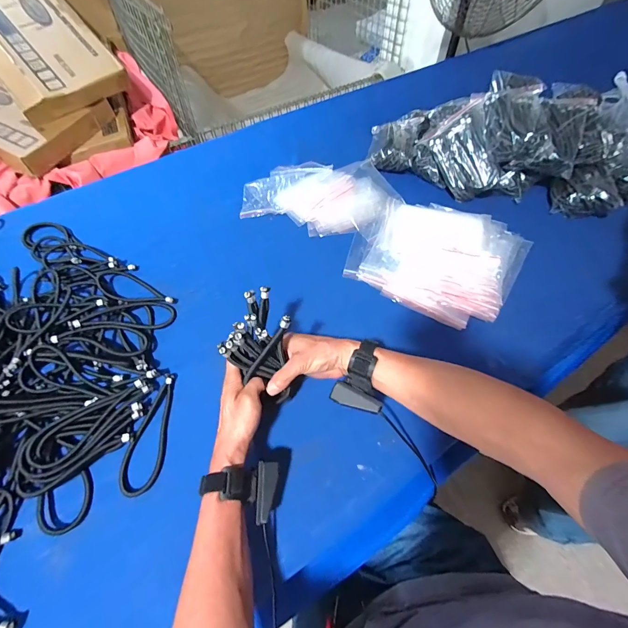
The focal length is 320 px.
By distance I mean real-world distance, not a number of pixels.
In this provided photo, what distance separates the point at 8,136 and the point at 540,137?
1764mm

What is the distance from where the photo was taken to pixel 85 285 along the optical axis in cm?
64.5

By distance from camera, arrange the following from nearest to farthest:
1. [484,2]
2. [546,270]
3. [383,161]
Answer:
[546,270]
[383,161]
[484,2]

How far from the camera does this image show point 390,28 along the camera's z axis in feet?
5.61

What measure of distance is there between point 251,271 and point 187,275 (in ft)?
0.45

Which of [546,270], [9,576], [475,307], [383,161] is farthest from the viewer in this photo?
[383,161]

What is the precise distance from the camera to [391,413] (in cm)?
53.5

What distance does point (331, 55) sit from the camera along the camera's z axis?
2017mm

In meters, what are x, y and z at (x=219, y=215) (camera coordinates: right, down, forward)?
(-0.242, -0.252, 0.799)

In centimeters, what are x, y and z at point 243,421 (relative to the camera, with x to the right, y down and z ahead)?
(-9.3, 13.8, 42.4)

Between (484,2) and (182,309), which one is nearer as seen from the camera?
(182,309)

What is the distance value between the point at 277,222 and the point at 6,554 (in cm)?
70.7

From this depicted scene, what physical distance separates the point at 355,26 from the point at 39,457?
8.792 feet

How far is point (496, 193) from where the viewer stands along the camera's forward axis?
815 mm

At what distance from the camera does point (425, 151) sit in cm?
80.4

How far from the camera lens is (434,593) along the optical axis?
1.519 ft

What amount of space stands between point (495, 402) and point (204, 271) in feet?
1.91

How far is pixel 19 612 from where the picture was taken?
40.1 cm

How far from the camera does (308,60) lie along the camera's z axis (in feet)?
6.98

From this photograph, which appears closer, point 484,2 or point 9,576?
point 9,576

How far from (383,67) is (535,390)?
1974 millimetres

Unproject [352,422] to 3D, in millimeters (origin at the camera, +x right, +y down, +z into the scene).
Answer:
(58, 167, 517)

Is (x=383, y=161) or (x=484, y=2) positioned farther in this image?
(x=484, y=2)
